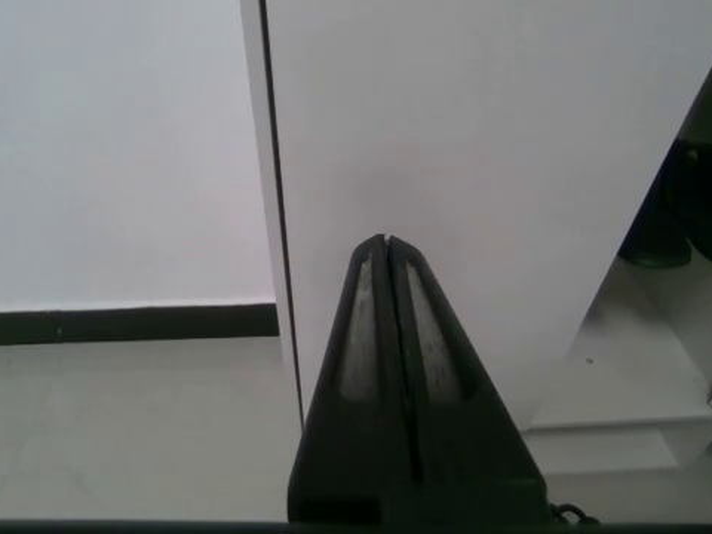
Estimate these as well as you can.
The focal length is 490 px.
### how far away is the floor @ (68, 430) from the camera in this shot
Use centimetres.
67.1 cm.

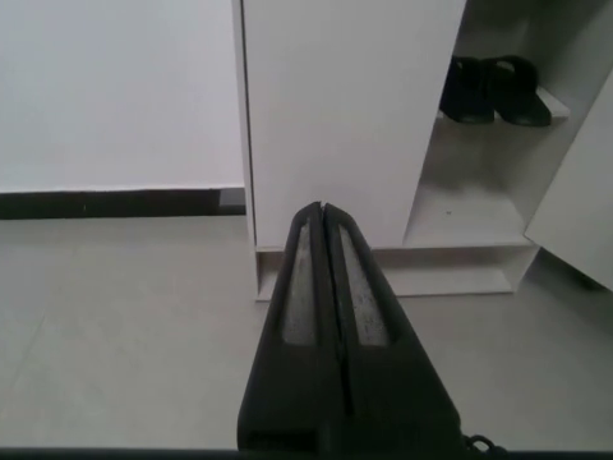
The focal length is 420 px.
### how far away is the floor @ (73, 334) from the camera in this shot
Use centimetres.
74.1 cm.

